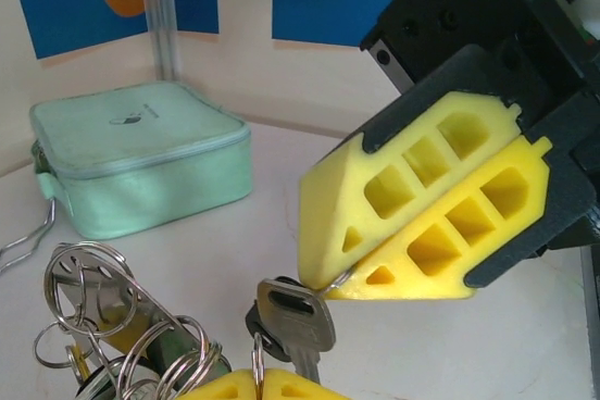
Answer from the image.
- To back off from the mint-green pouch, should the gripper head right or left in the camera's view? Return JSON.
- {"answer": "right"}
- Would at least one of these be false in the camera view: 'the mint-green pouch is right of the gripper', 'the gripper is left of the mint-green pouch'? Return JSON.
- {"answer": "yes"}
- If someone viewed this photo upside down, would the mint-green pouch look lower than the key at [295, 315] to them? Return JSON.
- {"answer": "yes"}
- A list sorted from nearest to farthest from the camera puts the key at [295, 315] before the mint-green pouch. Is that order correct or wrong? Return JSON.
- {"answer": "correct"}
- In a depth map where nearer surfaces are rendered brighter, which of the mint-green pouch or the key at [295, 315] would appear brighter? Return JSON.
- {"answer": "the key"}
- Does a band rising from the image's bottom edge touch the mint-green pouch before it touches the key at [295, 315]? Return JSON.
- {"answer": "no"}
